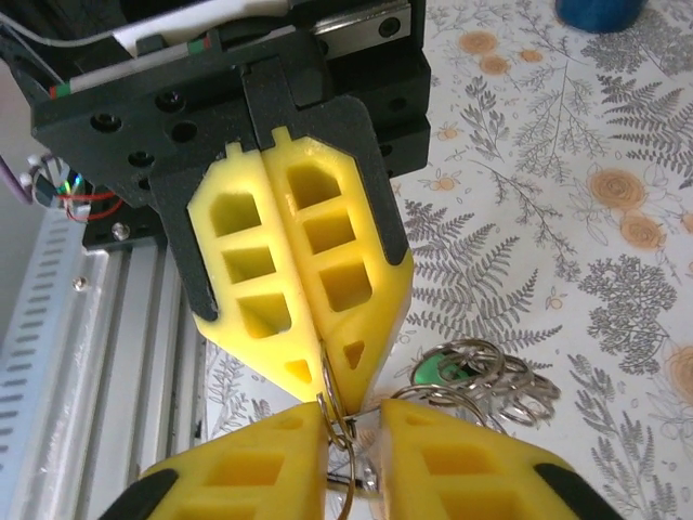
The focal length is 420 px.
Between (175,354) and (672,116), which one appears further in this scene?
(672,116)

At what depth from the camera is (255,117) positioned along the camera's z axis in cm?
9.6

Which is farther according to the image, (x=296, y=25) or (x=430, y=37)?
(x=430, y=37)

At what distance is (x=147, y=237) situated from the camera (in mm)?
337

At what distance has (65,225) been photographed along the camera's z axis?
1.197ft

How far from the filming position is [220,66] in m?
0.097

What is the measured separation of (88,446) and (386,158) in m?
0.266

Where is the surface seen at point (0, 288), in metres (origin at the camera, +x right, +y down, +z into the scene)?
(-0.281, 0.023, 0.337)

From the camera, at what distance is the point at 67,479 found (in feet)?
0.841

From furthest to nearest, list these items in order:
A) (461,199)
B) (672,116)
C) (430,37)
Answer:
(430,37) → (672,116) → (461,199)

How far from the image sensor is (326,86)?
0.097 meters

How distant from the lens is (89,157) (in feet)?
0.351

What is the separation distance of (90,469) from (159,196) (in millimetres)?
247

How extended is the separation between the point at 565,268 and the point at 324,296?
0.256 metres

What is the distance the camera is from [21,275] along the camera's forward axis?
0.342m

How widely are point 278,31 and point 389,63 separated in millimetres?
34

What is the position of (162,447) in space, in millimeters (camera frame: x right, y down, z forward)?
(-118, 119, 265)

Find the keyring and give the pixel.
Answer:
(338, 417)
